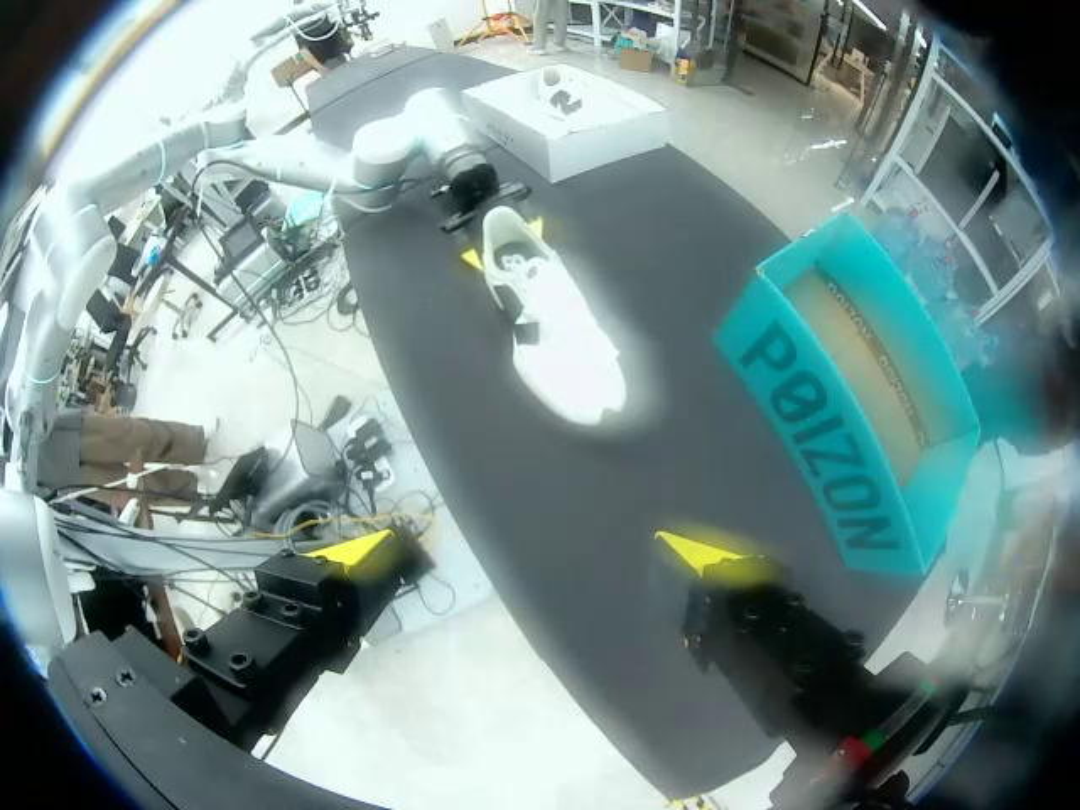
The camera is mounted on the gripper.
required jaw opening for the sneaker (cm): 9.3
